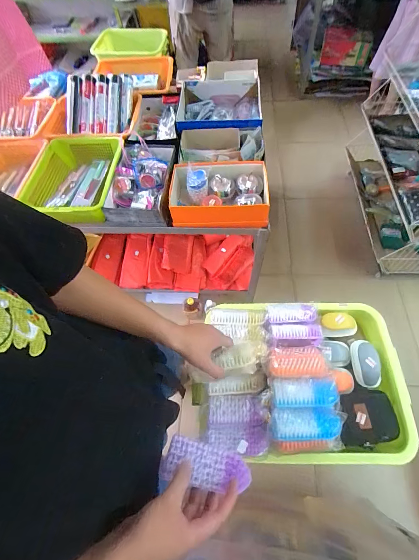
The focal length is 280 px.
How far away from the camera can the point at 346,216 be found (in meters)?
1.82

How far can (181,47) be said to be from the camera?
2031 mm

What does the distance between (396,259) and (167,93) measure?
1.40 meters

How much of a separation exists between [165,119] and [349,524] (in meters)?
1.55

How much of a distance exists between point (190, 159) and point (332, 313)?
0.73m

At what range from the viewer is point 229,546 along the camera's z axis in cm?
76.0

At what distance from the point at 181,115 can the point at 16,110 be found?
75.3cm

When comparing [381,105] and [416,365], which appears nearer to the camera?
[416,365]

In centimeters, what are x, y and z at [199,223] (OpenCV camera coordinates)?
(-3.3, -19.7, 92.9)

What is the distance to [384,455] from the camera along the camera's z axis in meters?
0.64

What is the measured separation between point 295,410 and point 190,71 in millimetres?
1509

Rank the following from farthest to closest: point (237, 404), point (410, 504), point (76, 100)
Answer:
point (410, 504) → point (76, 100) → point (237, 404)

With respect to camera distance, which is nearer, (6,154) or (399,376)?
(399,376)

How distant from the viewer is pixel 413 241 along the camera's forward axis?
1.26 meters

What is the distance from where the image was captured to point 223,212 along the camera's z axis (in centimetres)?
87.9

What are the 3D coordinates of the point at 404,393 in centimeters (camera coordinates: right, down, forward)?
(50.3, 28.6, 72.0)

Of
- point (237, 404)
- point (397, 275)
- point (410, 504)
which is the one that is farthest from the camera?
point (397, 275)

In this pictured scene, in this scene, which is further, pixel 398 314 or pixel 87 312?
pixel 398 314

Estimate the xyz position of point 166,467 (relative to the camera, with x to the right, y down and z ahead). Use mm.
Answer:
(-63, 280, 455)

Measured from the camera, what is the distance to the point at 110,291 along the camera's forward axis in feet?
1.63

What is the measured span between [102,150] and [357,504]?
5.181 feet

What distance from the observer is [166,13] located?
194.0 cm

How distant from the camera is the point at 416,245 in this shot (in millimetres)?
1294
